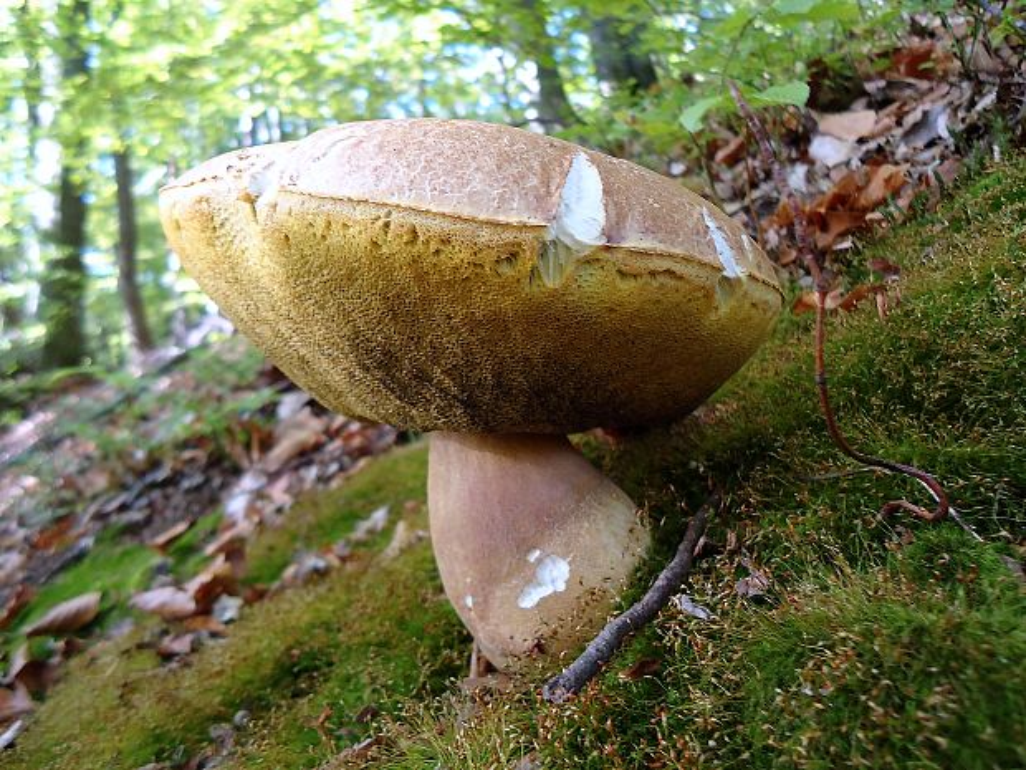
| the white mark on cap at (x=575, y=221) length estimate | 1.1 inches. |
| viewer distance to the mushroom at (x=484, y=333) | 8.2 inches. |
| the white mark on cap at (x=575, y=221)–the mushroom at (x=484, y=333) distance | 1.4 inches. |
